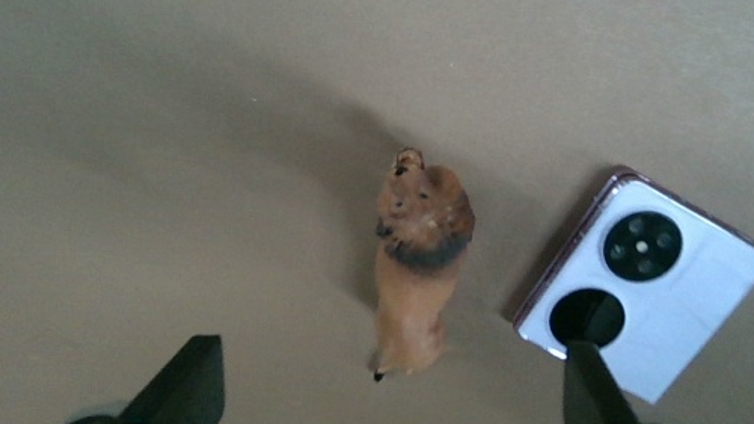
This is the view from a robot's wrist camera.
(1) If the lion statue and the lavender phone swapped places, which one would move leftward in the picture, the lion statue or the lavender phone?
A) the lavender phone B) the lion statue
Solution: A
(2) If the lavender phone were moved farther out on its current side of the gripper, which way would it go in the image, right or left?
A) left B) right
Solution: B
